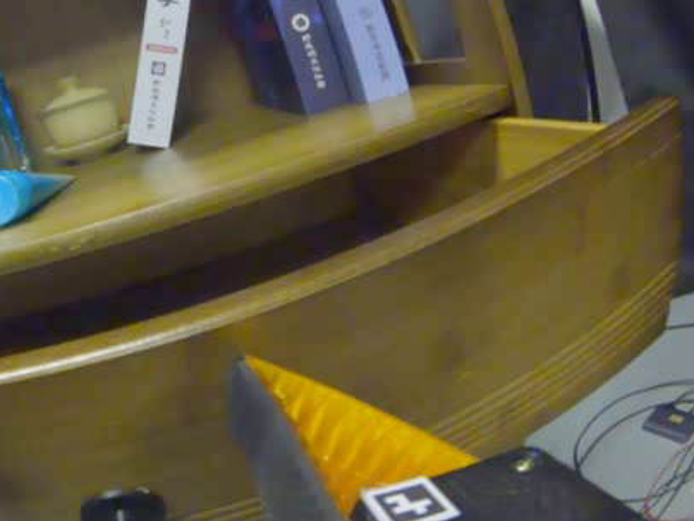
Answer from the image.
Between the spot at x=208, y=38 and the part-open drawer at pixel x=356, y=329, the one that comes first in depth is the part-open drawer at pixel x=356, y=329.
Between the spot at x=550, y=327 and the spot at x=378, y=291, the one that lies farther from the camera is the spot at x=550, y=327.
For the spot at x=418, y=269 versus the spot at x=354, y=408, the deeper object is the spot at x=418, y=269.
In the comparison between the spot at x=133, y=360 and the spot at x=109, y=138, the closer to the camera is the spot at x=133, y=360.
